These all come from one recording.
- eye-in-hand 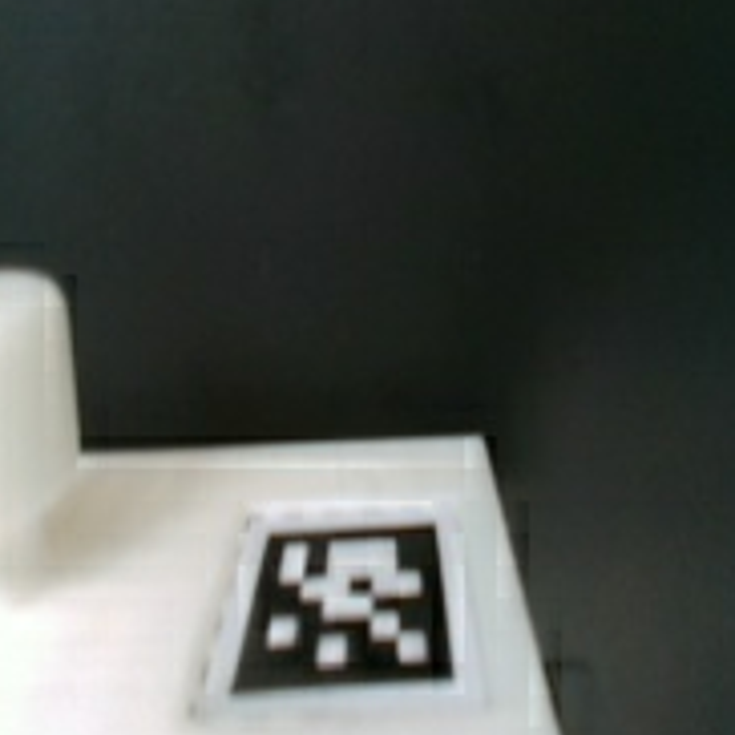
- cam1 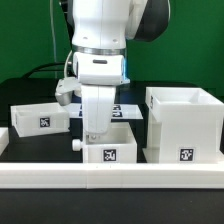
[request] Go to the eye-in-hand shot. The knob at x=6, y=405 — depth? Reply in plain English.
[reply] Roughly 6.9 centimetres.
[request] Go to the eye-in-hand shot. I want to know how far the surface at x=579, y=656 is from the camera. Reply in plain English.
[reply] About 10.8 centimetres from the camera.
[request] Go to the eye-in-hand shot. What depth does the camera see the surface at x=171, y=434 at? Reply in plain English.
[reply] 10.2 centimetres.
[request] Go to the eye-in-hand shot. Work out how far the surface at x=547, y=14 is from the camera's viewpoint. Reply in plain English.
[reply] Roughly 9.1 centimetres.
